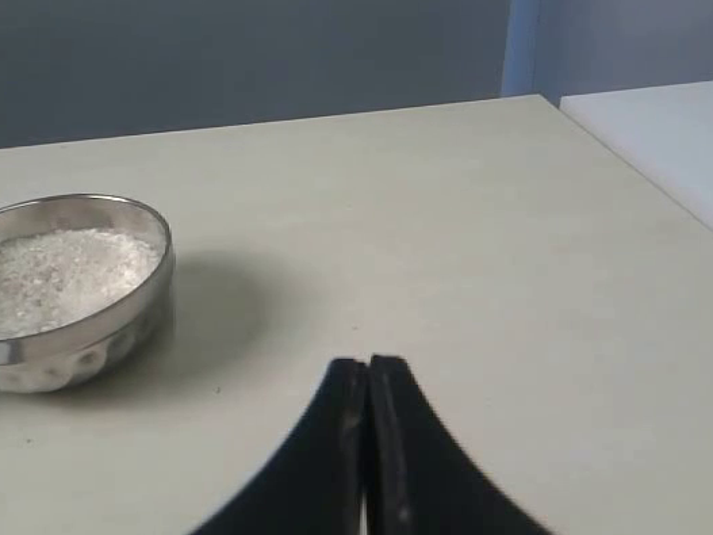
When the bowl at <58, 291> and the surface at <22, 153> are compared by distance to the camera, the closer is the bowl at <58, 291>.
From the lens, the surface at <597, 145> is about sixty-two centimetres away.
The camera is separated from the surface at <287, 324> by forty-two centimetres.
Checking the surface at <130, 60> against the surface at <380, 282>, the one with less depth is the surface at <380, 282>.
